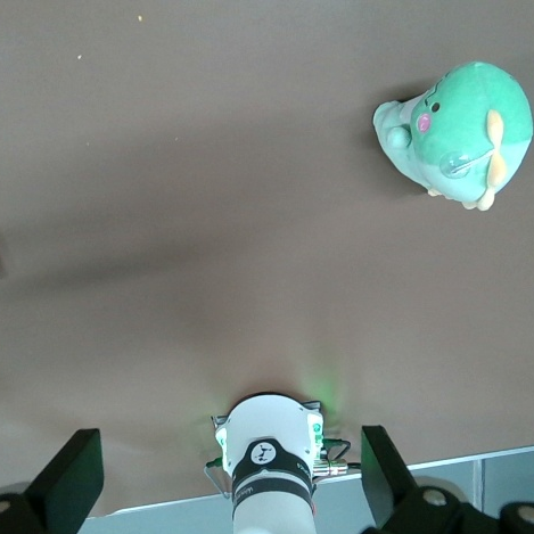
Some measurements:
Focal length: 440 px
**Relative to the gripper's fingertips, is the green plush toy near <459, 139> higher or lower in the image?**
Higher

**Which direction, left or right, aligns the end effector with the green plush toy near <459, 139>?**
Right

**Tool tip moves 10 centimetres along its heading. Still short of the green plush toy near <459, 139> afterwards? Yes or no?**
Yes

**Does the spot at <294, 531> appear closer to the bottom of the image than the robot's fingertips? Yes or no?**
Yes

